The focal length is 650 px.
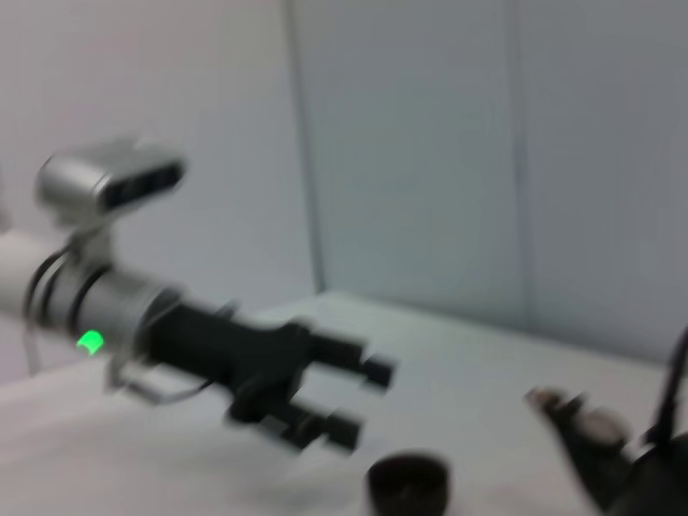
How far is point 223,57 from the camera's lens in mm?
875

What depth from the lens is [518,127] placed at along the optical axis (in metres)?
0.67

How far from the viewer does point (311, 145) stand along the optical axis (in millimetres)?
968

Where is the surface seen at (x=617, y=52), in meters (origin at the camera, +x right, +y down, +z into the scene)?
(0.236, -0.184, 0.583)

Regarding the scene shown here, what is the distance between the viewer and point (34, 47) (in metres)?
0.75

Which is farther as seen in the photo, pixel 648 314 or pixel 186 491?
pixel 648 314

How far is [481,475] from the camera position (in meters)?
0.46

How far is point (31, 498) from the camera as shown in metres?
0.51

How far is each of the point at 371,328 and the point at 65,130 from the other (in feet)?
1.44

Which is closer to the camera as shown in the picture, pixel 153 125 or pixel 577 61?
pixel 577 61

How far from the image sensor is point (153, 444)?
57.1cm

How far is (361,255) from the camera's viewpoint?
3.091ft

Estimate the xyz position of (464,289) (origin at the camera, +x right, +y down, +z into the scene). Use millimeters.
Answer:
(138, 37, 791)

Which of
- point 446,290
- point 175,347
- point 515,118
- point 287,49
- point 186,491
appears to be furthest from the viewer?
point 287,49

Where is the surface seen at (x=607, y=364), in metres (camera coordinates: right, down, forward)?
(0.245, 0.101, 0.628)

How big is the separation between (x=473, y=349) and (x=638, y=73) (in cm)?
31.4

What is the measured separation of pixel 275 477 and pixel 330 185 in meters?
0.54

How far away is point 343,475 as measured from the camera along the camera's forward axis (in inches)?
19.12

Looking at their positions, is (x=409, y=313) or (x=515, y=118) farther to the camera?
(x=409, y=313)

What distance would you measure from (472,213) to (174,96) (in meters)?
0.41

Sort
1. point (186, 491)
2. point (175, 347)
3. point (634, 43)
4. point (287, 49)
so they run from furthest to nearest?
1. point (287, 49)
2. point (634, 43)
3. point (186, 491)
4. point (175, 347)

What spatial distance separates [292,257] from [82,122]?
0.34 m

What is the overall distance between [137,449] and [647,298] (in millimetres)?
479
